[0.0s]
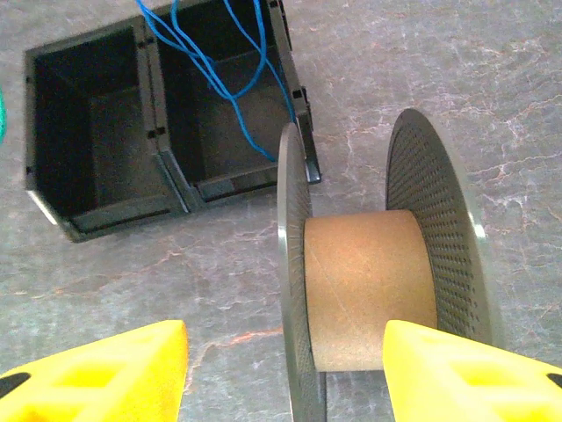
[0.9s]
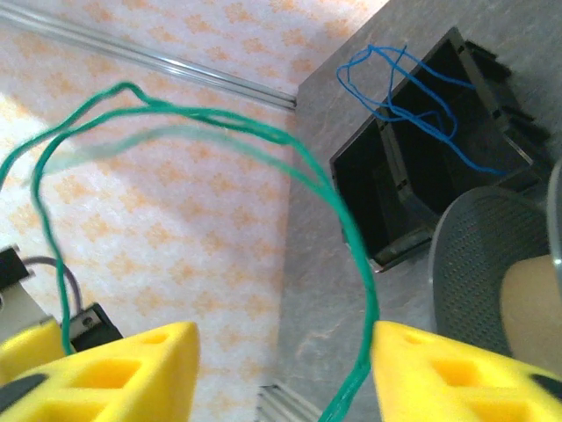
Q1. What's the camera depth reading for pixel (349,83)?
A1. ~661 millimetres

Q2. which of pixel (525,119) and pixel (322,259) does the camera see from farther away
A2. pixel (322,259)

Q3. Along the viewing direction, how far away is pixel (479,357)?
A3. ~70 millimetres

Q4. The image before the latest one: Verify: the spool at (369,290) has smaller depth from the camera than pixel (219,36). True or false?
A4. true

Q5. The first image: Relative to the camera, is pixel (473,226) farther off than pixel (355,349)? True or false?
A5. false

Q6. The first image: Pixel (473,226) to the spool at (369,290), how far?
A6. ~59 millimetres

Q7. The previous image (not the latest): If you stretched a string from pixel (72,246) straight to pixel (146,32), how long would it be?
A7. ~224 millimetres

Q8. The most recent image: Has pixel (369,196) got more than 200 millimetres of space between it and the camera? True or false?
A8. true

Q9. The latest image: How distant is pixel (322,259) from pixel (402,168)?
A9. ~306 millimetres

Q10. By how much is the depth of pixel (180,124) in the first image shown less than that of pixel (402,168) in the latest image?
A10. 80 millimetres

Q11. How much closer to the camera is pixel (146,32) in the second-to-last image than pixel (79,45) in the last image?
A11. 434 millimetres

